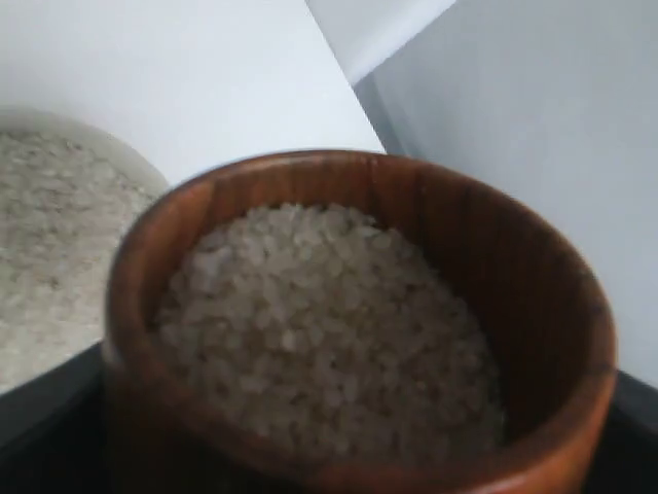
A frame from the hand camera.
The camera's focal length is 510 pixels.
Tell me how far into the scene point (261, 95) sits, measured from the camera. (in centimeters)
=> 35.1 centimeters.
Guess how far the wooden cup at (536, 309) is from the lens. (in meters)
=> 0.094 meters.
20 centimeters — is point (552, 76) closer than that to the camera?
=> No.
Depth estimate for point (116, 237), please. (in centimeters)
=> 22.1 centimeters.
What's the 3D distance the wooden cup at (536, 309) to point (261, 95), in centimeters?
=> 29.1 centimeters.
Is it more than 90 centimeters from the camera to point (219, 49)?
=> No.
